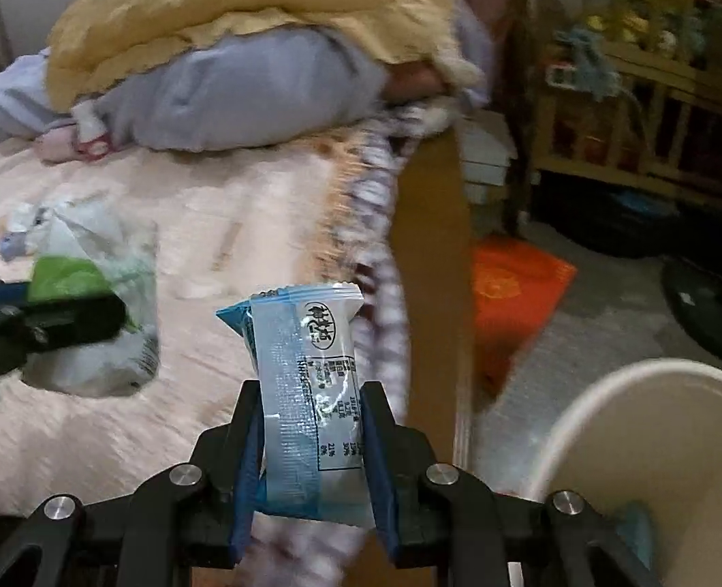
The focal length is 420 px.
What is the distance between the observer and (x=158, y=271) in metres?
0.329

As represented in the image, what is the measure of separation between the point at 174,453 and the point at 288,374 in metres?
0.134

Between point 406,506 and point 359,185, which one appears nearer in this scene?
point 406,506

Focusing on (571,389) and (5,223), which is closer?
(5,223)

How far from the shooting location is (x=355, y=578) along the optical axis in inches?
6.17

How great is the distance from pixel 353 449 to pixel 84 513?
0.221 ft

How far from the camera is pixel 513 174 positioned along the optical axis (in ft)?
3.340

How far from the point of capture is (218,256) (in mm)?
330

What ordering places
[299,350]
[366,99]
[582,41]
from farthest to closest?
[582,41], [366,99], [299,350]

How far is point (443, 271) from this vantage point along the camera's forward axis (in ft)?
1.009

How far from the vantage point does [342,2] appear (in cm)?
37.1

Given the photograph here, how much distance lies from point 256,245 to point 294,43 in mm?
235

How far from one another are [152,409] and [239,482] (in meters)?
0.172

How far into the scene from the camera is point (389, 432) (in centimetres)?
9.6

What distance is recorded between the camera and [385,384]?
221 mm

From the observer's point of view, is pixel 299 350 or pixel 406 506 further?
pixel 299 350

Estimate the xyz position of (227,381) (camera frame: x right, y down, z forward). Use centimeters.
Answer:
(-7.6, 5.1, 23.1)

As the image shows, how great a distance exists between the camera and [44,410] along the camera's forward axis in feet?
0.698

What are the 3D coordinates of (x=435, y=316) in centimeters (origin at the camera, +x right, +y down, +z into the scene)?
(4.9, 1.5, 27.6)

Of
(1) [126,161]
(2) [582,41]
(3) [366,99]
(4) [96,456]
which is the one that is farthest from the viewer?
(2) [582,41]

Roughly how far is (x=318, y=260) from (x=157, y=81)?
0.378 m

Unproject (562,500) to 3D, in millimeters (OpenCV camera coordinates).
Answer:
(42, 41, 71)

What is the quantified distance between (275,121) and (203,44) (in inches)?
5.29
